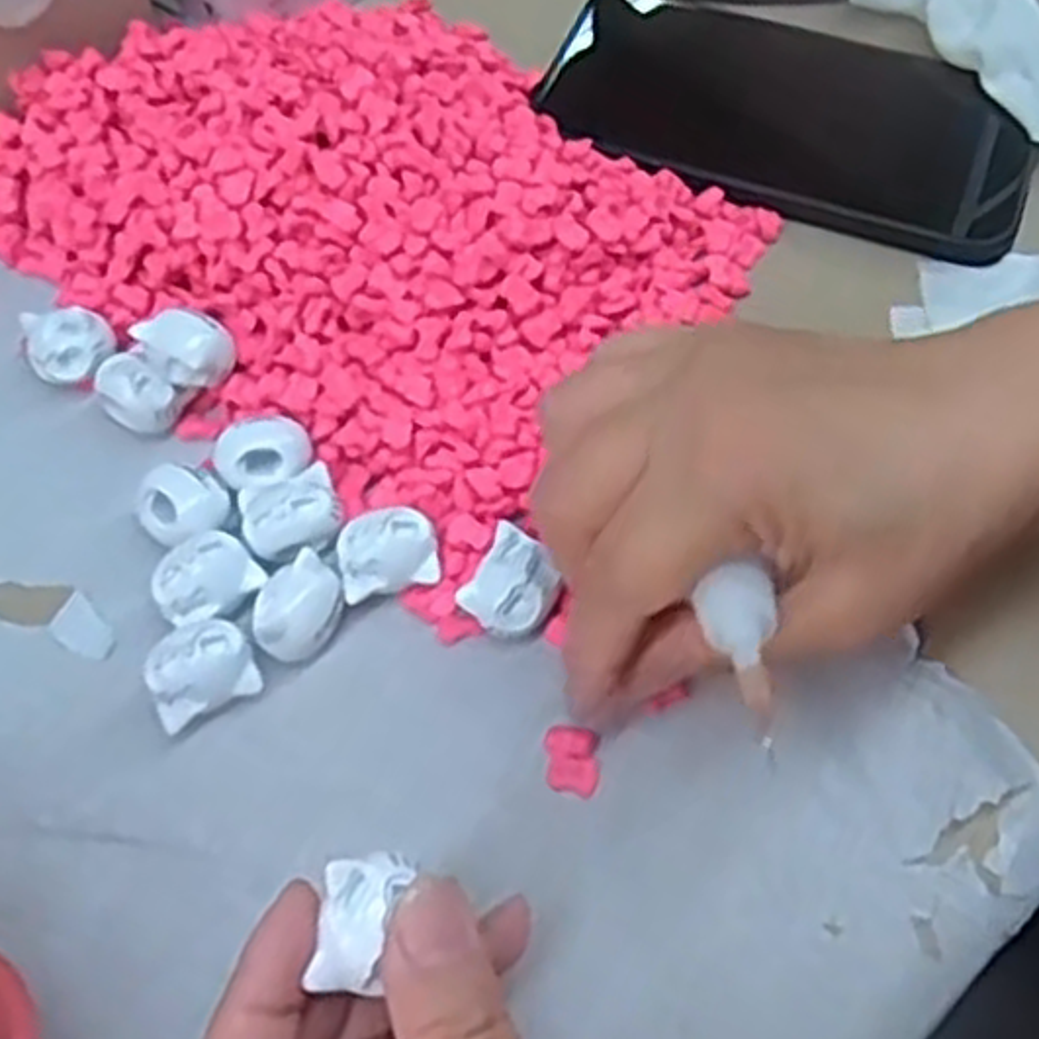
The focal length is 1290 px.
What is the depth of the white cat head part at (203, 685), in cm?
32.1
